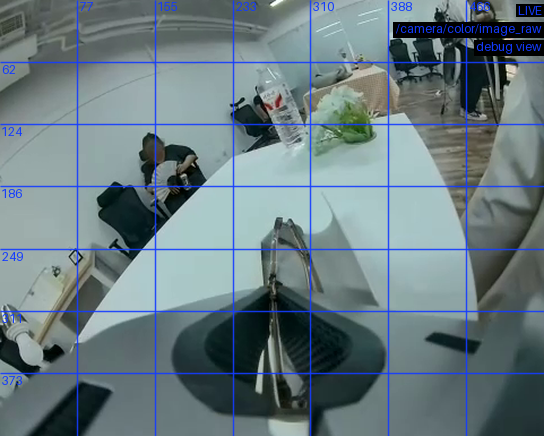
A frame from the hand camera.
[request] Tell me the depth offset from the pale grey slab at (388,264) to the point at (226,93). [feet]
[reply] My estimate is 9.2 feet.
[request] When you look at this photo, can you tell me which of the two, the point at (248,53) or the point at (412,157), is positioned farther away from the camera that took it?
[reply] The point at (248,53) is more distant.
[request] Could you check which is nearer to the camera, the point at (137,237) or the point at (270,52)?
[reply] The nearer one is the point at (137,237).
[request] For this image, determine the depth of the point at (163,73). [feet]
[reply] 6.2 feet or so.
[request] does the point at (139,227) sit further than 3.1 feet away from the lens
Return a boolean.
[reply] True
